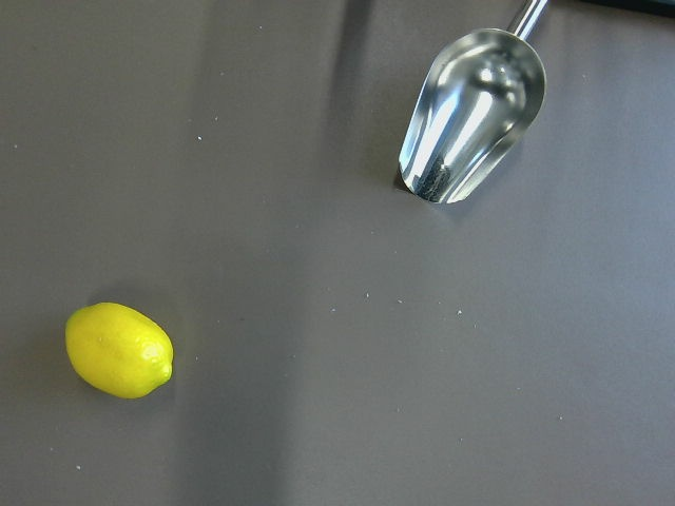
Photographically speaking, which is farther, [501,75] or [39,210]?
[39,210]

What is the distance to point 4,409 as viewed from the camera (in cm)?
41.1

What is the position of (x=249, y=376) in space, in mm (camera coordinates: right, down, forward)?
(-74, 105, 408)

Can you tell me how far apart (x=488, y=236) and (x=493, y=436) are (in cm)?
16.6

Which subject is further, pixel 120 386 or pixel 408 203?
pixel 408 203

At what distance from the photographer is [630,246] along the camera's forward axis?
0.411 meters

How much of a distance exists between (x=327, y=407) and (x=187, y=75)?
12.42 inches

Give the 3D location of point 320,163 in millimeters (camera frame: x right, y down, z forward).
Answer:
(-15, -76, 424)

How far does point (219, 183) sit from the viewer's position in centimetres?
42.5

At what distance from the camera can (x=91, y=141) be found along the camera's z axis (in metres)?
0.431

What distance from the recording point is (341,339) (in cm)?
40.9

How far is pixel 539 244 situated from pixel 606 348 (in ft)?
0.334

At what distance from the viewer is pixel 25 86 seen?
0.438 m

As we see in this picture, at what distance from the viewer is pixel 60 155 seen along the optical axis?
43.1 centimetres

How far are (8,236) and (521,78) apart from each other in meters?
0.456

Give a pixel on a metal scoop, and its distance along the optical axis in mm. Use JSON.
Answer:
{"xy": [475, 111], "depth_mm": 404}

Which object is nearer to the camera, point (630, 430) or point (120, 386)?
point (120, 386)

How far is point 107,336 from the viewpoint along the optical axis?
36.1 centimetres
